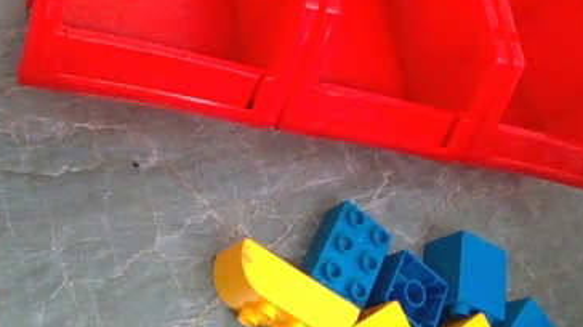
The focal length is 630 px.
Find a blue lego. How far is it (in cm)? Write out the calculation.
Location: (345, 255)
Edge pixels: (316, 235), (379, 267)
Size in pixels = √((379 − 316)² + (267 − 235)²) = 71 px
Actual size ≈ 3.5 cm
Depth = focal length × actual size ÷ size in pixels = 630 × 3.5 ÷ 71 = 31.1 cm
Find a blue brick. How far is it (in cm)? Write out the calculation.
Location: (406, 279)
Edge pixels: (380, 273), (441, 311)
Size in pixels = √((441 − 380)² + (311 − 273)²) = 72 px
Actual size ≈ 3.6 cm
Depth = focal length × actual size ÷ size in pixels = 630 × 3.6 ÷ 72 = 31.5 cm
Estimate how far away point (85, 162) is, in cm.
28.5
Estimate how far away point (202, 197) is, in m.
0.306
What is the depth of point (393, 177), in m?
0.373
